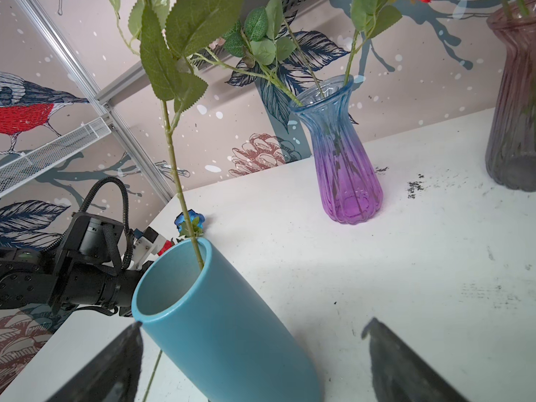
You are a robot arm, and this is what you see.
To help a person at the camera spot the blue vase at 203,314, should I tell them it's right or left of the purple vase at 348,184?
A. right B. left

B

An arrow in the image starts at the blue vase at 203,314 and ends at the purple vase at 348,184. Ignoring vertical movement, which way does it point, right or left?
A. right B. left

A

